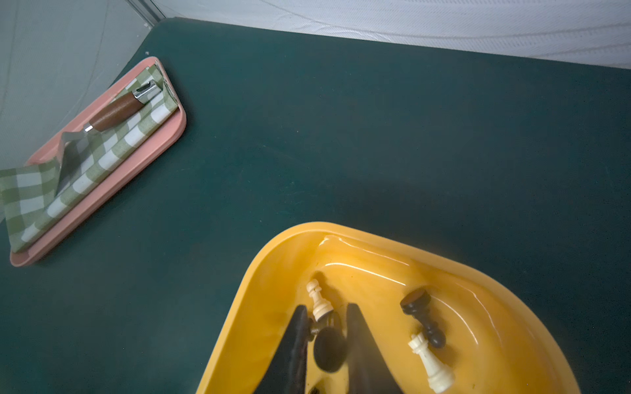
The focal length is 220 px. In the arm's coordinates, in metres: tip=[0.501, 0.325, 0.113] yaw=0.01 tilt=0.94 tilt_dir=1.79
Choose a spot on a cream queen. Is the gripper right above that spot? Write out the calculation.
Cream queen: pixel (432, 365)
Where the gripper would land: (319, 320)
Error right in the picture ≈ 0.052 m
Error up in the picture ≈ -0.026 m
Picture right, in the arm's axes = (cos(yaw), sin(yaw)) = (cos(0.01), sin(0.01)) = (1.000, 0.010)
Picture up, in the arm's axes = (-sin(yaw), cos(yaw)) = (-0.010, 1.000)
Move = error right * picture right + error up * picture up = 0.052 * (1.000, 0.010) + (-0.026) * (-0.010, 1.000) = (0.052, -0.025) m
Goal = tip + move = (0.501, 0.325) + (0.052, -0.025) = (0.553, 0.300) m
Distance to move = sqrt(0.052^2 + (-0.025)^2) = 0.058 m
Lined up (within 0.02 m)? 0.058 >= 0.02, so no
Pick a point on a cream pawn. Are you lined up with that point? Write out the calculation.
Cream pawn: pixel (319, 300)
Where the gripper would land: (319, 320)
Error right in the picture ≈ -0.023 m
Error up in the picture ≈ 0.010 m
Picture right, in the arm's axes = (cos(yaw), sin(yaw)) = (cos(0.01), sin(0.01)) = (1.000, 0.010)
Picture up, in the arm's axes = (-sin(yaw), cos(yaw)) = (-0.010, 1.000)
Move = error right * picture right + error up * picture up = -0.023 * (1.000, 0.010) + 0.010 * (-0.010, 1.000) = (-0.023, 0.010) m
Goal = tip + move = (0.501, 0.325) + (-0.023, 0.010) = (0.478, 0.335) m
Distance to move = sqrt((-0.023)^2 + 0.010^2) = 0.025 m
Lined up (within 0.02 m)? 0.025 >= 0.02, so no
